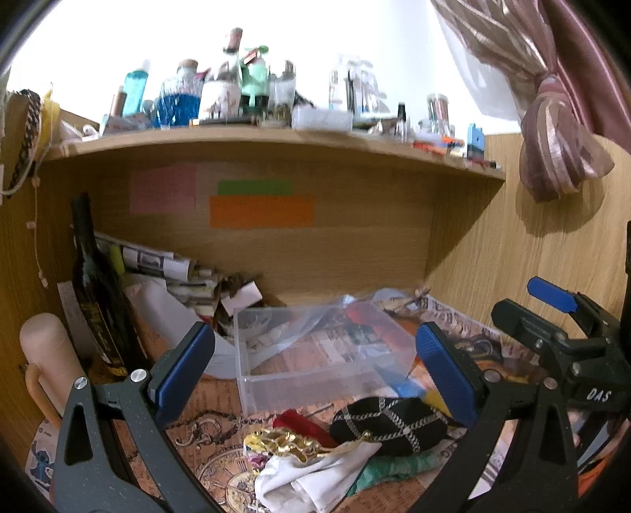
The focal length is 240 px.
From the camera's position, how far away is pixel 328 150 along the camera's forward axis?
0.947 ft

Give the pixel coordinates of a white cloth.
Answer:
[312, 474]

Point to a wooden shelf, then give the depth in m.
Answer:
[276, 138], 0.234 m

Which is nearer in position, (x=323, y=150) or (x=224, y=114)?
(x=224, y=114)

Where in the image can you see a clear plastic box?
(316,355)

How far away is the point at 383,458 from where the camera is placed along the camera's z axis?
6.48 inches

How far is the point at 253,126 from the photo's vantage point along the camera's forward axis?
8.78 inches

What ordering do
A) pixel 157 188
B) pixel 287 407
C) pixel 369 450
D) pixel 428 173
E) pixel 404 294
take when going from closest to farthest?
pixel 369 450 → pixel 287 407 → pixel 157 188 → pixel 428 173 → pixel 404 294

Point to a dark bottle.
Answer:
[95, 292]

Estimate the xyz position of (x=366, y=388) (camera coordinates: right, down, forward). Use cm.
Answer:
(7.3, 19.1, 30.6)

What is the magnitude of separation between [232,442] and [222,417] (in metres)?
0.04

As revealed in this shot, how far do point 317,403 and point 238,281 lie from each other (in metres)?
0.25

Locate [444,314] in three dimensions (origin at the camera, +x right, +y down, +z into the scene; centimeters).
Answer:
(32.3, 14.8, 53.4)

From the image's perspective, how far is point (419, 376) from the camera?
1.108 feet

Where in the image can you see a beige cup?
[47,355]

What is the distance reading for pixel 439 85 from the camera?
1.631 feet

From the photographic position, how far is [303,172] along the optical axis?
0.46 metres

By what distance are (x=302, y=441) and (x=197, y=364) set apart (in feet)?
0.50

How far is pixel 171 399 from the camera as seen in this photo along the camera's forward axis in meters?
0.06

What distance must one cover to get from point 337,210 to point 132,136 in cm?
40.7

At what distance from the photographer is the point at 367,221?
53.1cm

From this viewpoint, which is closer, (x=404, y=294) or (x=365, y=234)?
(x=365, y=234)
